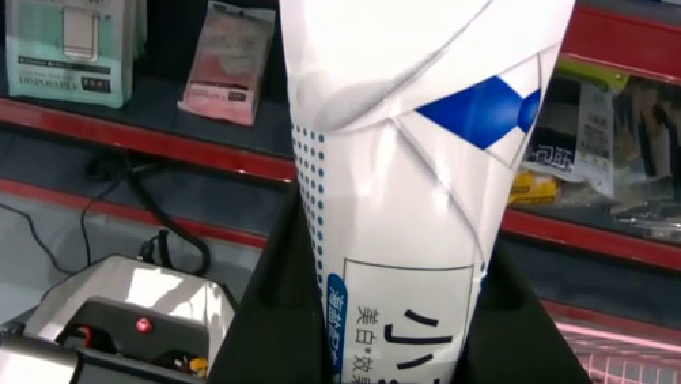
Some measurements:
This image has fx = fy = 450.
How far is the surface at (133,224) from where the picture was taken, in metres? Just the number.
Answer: 1.156
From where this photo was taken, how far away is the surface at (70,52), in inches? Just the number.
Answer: 27.6
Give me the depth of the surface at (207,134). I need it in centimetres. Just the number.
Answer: 72.6
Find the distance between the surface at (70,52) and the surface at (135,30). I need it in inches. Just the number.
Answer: 4.4
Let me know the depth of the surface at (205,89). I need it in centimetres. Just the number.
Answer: 71.3
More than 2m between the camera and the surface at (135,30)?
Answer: no
